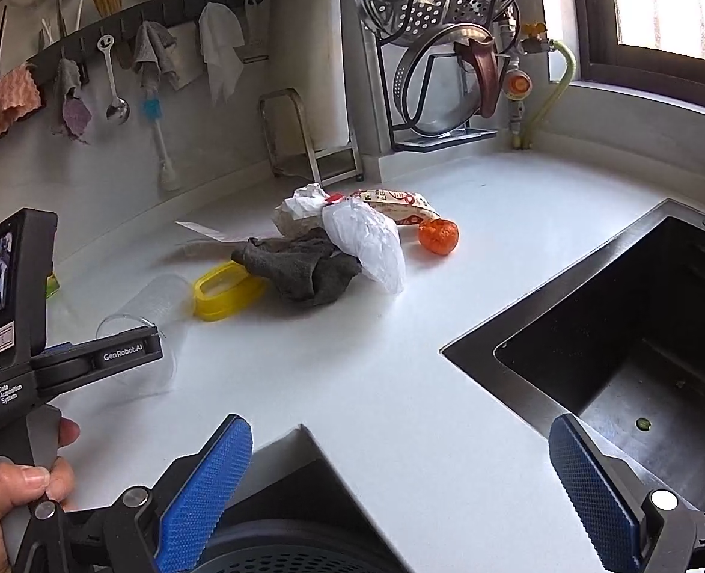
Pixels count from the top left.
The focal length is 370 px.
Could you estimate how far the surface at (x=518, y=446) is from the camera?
Somewhere near 0.16 m.
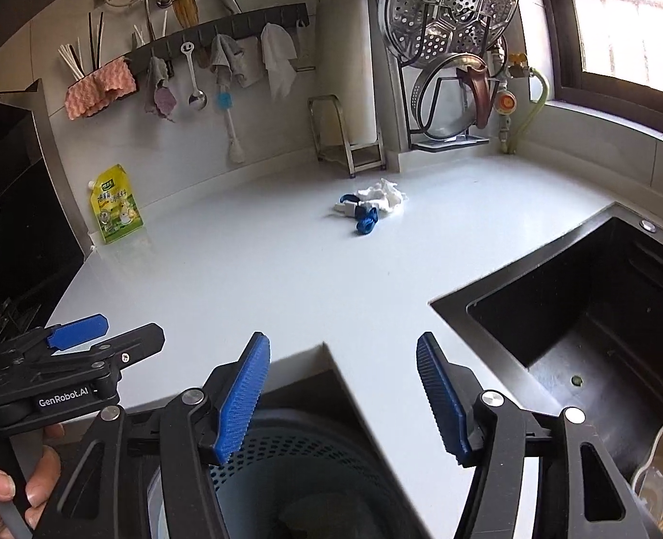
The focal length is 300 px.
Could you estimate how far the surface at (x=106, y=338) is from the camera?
Somewhere near 0.29 m.
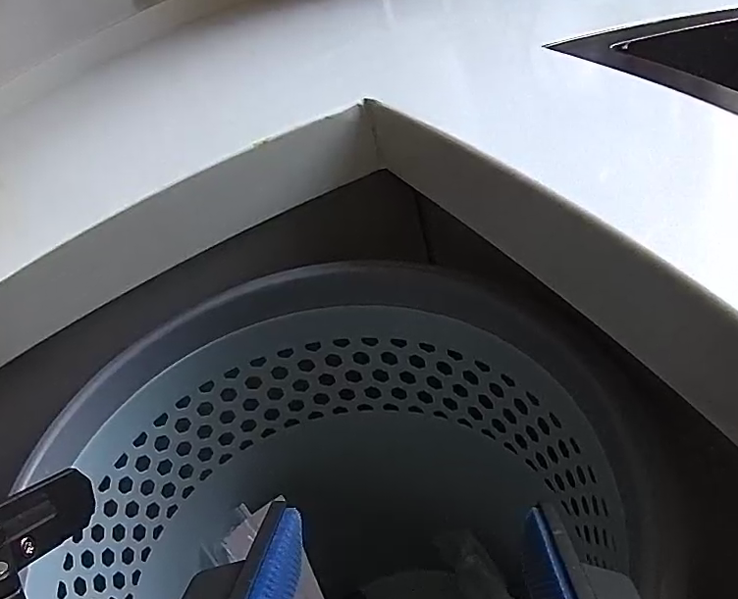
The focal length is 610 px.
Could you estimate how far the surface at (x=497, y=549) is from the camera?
Somewhere near 0.33 m.
